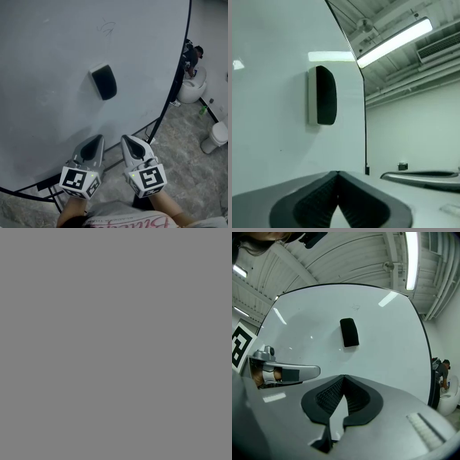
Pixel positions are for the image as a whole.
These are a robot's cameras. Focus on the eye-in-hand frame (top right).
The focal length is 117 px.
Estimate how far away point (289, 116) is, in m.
0.163
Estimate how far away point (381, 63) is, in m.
1.821
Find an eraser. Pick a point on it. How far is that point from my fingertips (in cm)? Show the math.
Where the fingertips would meet: pixel (347, 170), depth ≈ 11.0 cm
Eraser: pixel (324, 96), depth ≈ 22.1 cm
Ahead = object depth − fingertip depth = 22.1 − 11.0 = 11.1 cm
Right of the fingertips ≈ -3.7 cm
Down from the fingertips ≈ -9.2 cm
Total distance = √(ahead² + right² + down²) = √(11.1² + (-3.7)² + (-9.2)²) = 14.9 cm
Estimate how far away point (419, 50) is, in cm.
132.3
